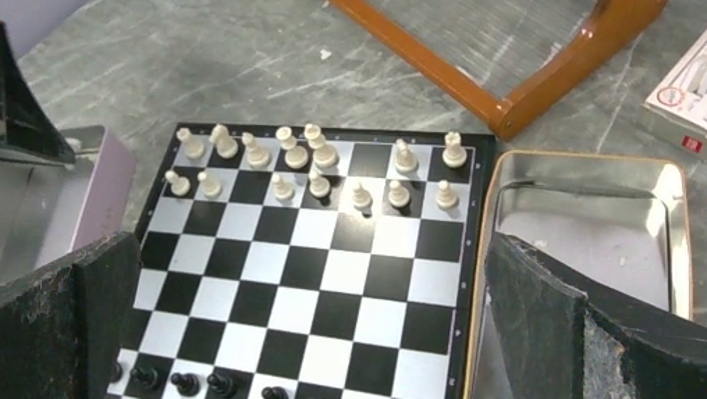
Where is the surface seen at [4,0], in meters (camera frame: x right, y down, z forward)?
(-0.391, -0.223, 0.650)

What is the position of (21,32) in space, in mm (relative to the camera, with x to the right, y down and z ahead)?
(-387, -194, 679)

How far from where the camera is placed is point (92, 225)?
0.48 metres

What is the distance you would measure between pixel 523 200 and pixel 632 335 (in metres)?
0.37

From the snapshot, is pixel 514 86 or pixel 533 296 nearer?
pixel 533 296

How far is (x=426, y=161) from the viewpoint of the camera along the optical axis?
18.43 inches

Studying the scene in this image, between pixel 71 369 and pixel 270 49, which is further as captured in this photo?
pixel 270 49

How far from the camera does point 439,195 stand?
0.44 m

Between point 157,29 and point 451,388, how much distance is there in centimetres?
48.5

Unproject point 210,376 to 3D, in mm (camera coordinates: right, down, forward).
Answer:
(-94, 116, 399)

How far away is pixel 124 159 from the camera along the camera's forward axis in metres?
0.53

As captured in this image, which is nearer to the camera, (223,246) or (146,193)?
(223,246)

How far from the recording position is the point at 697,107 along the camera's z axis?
420mm

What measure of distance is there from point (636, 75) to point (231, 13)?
1.302 feet

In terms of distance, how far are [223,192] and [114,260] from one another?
14.45 inches

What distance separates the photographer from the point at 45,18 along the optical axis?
0.69 m

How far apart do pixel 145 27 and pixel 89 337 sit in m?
0.60

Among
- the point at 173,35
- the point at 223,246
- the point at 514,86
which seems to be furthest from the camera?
the point at 173,35

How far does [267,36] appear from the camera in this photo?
0.60m

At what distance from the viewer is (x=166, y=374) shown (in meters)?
0.43

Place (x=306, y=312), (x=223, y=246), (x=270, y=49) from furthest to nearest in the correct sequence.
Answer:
(x=270, y=49), (x=223, y=246), (x=306, y=312)

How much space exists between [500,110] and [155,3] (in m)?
0.43

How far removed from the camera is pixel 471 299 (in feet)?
1.34
